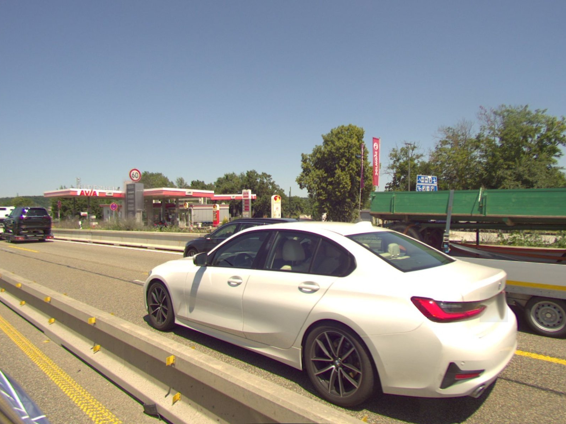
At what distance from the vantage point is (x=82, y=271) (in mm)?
10296

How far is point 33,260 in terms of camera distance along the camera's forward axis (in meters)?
13.1

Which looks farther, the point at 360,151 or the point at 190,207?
the point at 190,207

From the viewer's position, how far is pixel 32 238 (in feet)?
74.9

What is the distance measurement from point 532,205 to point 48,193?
2380 inches

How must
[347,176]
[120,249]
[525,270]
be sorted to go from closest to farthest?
[525,270]
[120,249]
[347,176]

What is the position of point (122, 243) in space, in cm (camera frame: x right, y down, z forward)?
(-874, 169, 1944)

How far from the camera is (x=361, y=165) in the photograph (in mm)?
34618

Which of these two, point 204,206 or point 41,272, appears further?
point 204,206

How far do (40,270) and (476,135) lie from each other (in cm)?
4164

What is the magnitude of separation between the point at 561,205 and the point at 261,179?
75.0m

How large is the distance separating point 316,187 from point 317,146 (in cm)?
456

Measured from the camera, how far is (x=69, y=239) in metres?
25.3

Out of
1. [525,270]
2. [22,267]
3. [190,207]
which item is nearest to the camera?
[525,270]

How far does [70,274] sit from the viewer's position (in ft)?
31.4

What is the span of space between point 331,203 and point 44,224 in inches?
929

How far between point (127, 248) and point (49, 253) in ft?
10.9

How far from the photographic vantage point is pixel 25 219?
2247 centimetres

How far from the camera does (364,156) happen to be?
35.7 m

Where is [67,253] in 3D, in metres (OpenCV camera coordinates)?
(-9.62, 1.83, 16.03)

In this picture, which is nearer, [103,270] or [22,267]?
[103,270]

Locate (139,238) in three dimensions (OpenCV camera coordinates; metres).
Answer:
(-7.31, 1.31, 18.18)

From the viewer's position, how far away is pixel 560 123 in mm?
41970
